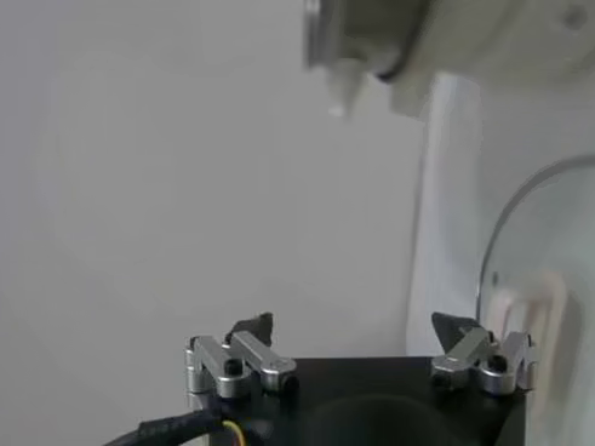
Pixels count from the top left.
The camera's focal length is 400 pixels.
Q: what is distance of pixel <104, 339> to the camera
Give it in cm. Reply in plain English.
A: From where the picture was taken, pixel <104, 339> is about 71.3 cm away.
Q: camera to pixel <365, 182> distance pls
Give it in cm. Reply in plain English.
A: Looking through the camera, pixel <365, 182> is about 66.3 cm away.
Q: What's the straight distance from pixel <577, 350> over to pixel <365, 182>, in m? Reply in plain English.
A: The distance separating pixel <577, 350> and pixel <365, 182> is roughly 0.422 m.
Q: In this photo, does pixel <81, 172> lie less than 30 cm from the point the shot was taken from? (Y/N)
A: N
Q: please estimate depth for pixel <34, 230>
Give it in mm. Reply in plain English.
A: The camera is separated from pixel <34, 230> by 674 mm.
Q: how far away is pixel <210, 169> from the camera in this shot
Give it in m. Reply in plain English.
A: Pixel <210, 169> sits 0.658 m from the camera.
